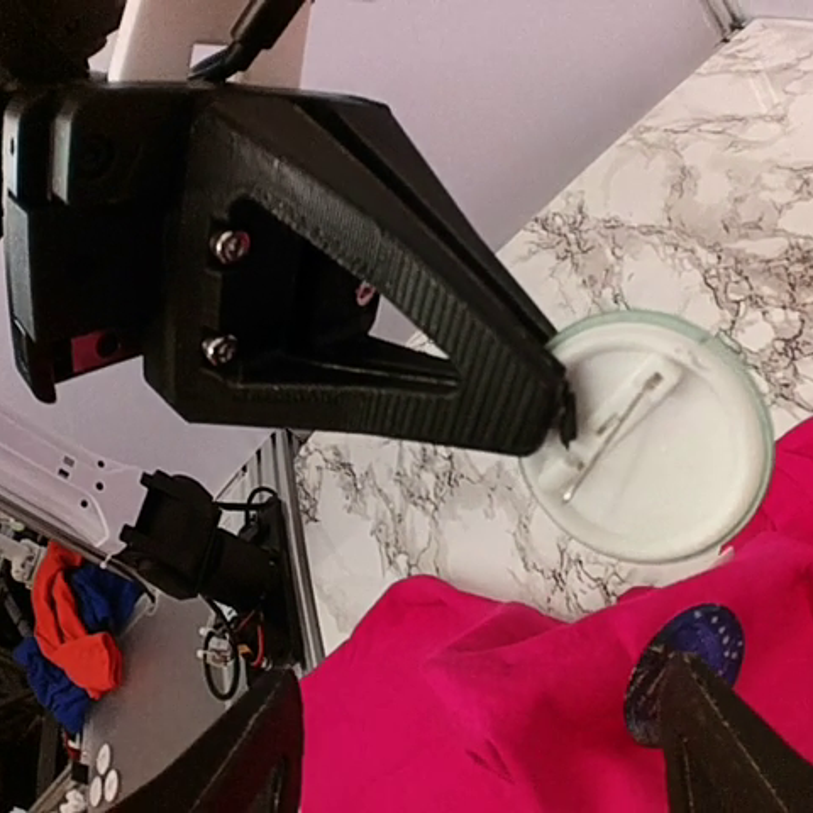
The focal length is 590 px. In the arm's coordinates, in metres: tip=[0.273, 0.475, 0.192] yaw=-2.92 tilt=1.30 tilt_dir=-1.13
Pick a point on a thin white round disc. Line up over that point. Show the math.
Thin white round disc: at (663, 475)
Spot straight below the gripper: (634, 740)
Error right in the picture ≈ 0.042 m
Error up in the picture ≈ 0.024 m
Picture right, in the arm's axes = (cos(yaw), sin(yaw)) = (cos(-2.92), sin(-2.92)) = (-0.976, -0.220)
Picture up, in the arm's axes = (-sin(yaw), cos(yaw)) = (0.220, -0.976)
Move = error right × picture right + error up × picture up = 0.042 × (-0.976, -0.220) + 0.024 × (0.220, -0.976) = (-0.036, -0.033) m
New position = tip + move = (0.273, 0.475) + (-0.036, -0.033) = (0.237, 0.442) m
Length of the move = √((-0.036)² + (-0.033)²) = 0.049 m
Lined up already (within 0.02 m)? 0.049 ≥ 0.02, so no
